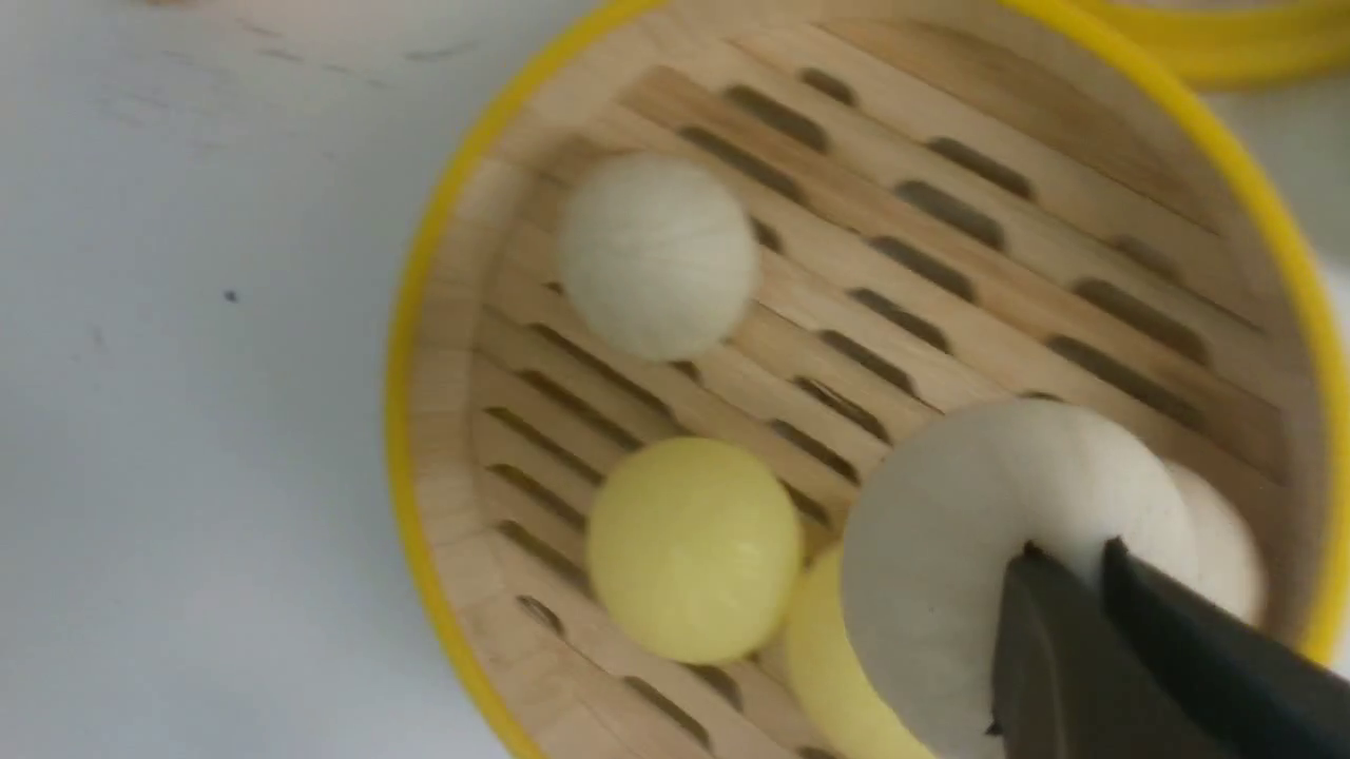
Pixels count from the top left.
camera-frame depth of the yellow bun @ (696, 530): 23cm.
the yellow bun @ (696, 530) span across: 5cm.
